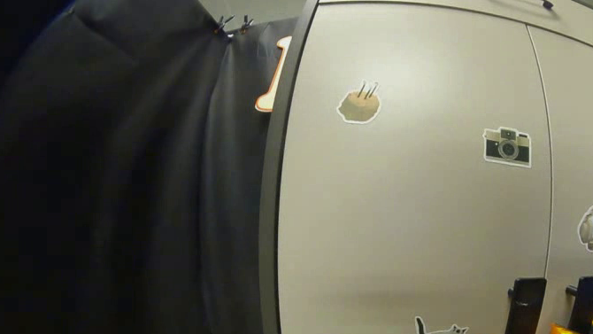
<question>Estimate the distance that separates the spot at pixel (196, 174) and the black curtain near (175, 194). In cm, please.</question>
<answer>10.0 cm</answer>
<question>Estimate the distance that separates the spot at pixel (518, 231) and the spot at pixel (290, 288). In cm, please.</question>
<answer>21.7 cm</answer>
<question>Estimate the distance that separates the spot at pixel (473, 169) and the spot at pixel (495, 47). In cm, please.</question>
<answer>16.8 cm</answer>
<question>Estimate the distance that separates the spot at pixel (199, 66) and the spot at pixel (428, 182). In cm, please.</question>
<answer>80.7 cm</answer>
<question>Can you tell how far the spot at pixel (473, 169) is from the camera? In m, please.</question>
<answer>0.211 m</answer>
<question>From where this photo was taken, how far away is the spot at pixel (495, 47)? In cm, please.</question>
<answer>22.9 cm</answer>
